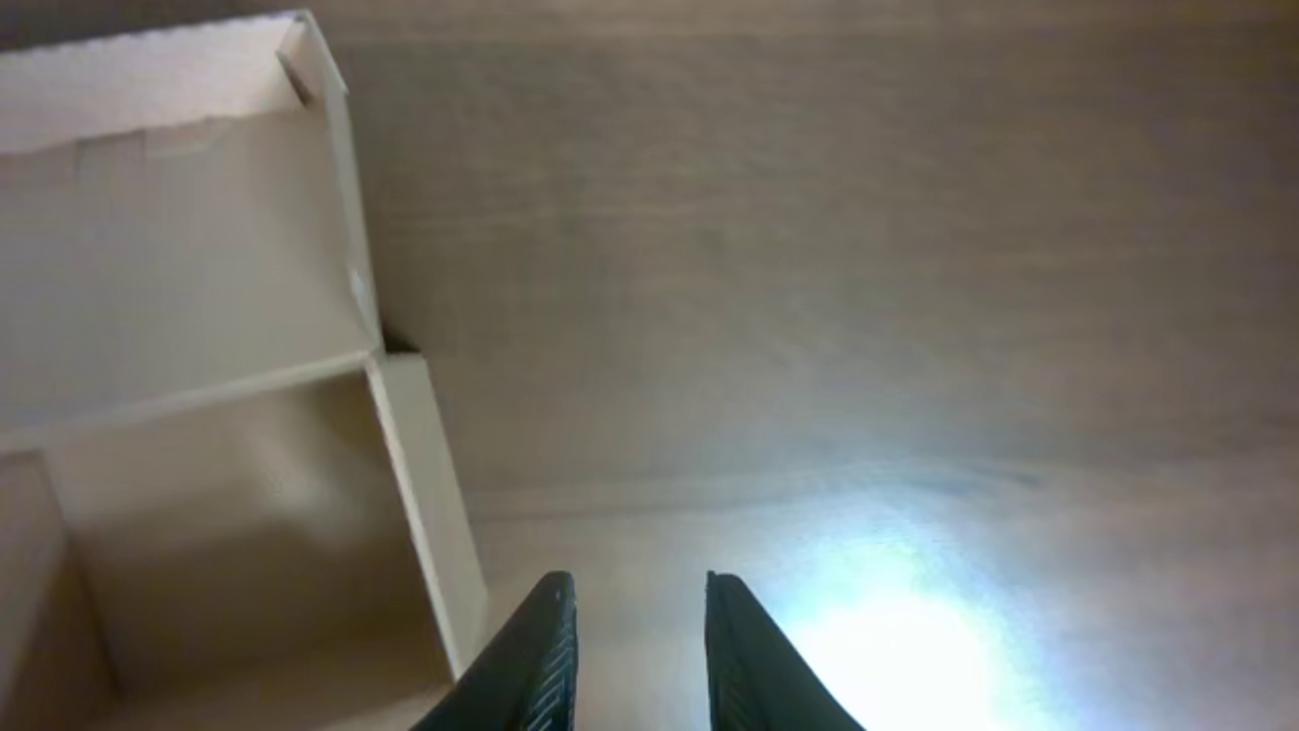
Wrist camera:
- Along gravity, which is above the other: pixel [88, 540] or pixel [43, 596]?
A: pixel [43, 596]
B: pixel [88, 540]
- A: pixel [43, 596]
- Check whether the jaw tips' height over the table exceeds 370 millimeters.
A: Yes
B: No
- B: No
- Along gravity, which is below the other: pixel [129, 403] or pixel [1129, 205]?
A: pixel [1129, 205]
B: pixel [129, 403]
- A: pixel [1129, 205]
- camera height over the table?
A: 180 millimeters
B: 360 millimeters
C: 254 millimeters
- B: 360 millimeters
